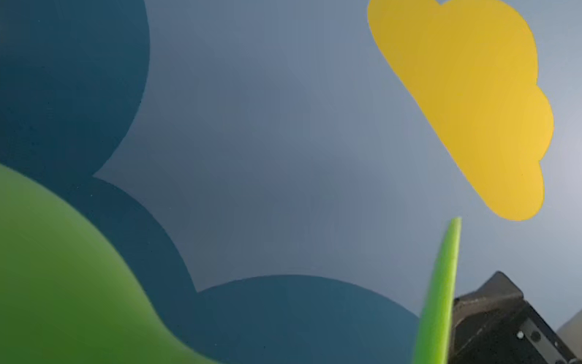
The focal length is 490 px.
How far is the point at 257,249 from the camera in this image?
2.440 feet

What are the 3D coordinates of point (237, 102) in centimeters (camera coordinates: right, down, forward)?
(-6.5, -9.9, 70.1)

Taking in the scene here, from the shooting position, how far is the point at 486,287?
10.66 inches

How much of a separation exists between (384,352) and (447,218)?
218 mm

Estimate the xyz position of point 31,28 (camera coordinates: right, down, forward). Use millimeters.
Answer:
(-330, -189, 739)

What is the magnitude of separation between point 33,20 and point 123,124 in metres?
0.165

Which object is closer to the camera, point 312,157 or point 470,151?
point 470,151

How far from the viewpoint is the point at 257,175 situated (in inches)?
28.28

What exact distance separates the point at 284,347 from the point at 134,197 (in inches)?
11.74

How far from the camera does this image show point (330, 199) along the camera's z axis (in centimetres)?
70.3

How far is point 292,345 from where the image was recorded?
30.17 inches

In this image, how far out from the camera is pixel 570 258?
64.2 centimetres

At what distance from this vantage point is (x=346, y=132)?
2.217 feet

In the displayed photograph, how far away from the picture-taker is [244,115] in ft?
2.305

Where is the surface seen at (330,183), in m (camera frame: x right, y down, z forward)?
(0.061, 0.004, 0.696)

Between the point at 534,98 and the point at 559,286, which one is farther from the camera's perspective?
the point at 559,286

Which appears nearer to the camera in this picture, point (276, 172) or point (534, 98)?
point (534, 98)

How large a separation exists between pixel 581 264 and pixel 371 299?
1.013 feet

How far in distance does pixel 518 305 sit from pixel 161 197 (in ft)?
1.900

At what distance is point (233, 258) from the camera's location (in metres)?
0.754

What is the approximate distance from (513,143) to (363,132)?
0.207 m
